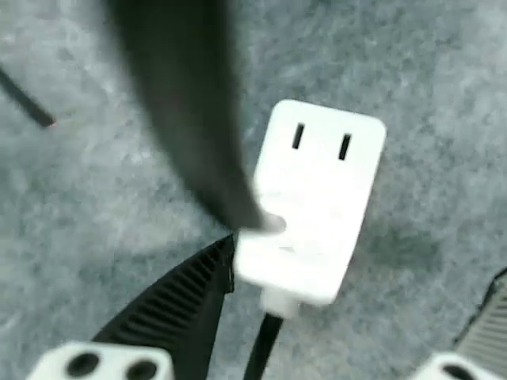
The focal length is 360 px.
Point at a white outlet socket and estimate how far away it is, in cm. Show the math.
Location: (321, 202)
Opposite edges: (282, 290), (332, 108)
Size in the image = √((332 − 282)² + (290 − 108)²) = 189 px
Real size ≈ 5.3 cm
Distance = focal length × real size ÷ size in the image = 360 × 5.3 ÷ 189 = 10.1 cm
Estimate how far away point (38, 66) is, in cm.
10.9
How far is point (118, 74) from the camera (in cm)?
10.7
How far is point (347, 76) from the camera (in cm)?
10.3
